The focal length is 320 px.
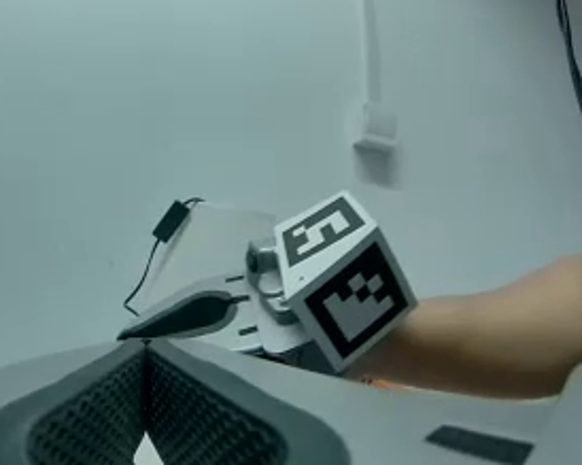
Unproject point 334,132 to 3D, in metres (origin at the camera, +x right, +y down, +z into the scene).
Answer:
(0.101, -0.210, 0.709)

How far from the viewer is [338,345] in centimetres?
19.1

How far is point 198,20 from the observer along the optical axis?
0.609 meters

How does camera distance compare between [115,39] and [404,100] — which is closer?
[115,39]

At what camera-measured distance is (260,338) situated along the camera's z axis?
19.8 centimetres

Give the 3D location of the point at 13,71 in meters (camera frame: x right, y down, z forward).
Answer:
(-0.617, -0.381, 0.489)

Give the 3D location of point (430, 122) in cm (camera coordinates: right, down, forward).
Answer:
(34.4, -24.7, 78.3)

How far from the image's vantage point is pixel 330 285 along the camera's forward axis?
0.181m

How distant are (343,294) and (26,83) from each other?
782mm

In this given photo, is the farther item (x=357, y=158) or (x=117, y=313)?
(x=357, y=158)

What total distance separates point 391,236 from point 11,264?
2.802ft

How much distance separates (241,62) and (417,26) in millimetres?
484

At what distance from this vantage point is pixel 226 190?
25.48 inches

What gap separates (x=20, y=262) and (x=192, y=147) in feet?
1.552

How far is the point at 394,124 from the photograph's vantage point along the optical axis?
724mm

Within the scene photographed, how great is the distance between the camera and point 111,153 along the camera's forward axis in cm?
58.0

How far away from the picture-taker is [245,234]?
1.513ft

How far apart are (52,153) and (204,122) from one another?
13.81 inches

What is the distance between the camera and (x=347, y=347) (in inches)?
7.59

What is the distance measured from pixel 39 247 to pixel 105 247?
0.515 feet

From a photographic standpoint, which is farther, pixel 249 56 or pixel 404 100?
pixel 404 100
